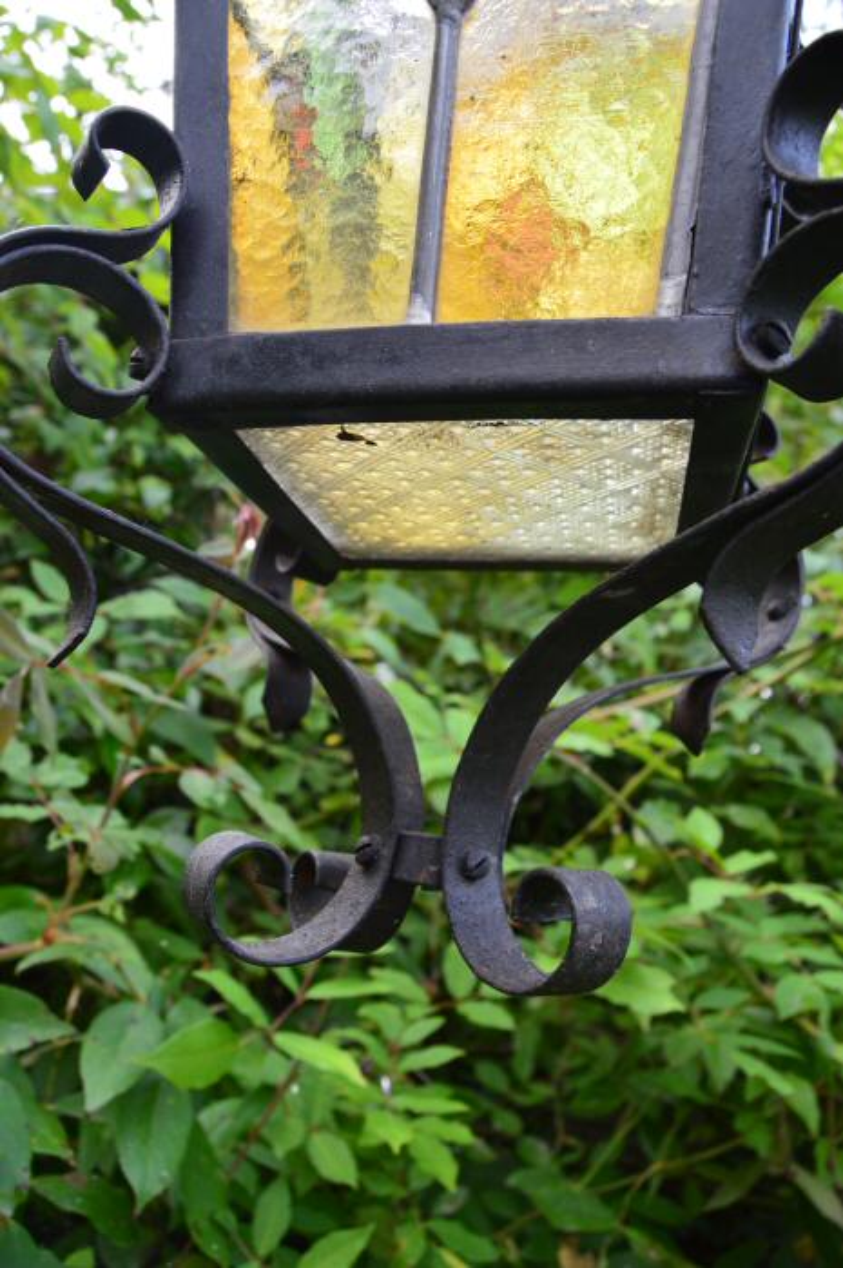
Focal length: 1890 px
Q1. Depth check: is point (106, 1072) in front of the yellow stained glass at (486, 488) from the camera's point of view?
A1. Nope

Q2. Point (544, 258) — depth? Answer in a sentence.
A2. The z-distance from the camera to point (544, 258) is 61.0 cm.

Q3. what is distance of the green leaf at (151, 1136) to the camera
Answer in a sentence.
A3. The z-distance from the camera to the green leaf at (151, 1136) is 87.8 cm.

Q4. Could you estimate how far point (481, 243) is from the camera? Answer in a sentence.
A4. The distance from the camera to point (481, 243) is 61.4 cm.

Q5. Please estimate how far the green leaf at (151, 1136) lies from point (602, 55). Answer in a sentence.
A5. The real-world distance between the green leaf at (151, 1136) and point (602, 55) is approximately 53.2 cm.

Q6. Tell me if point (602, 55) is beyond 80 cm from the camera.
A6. Nope

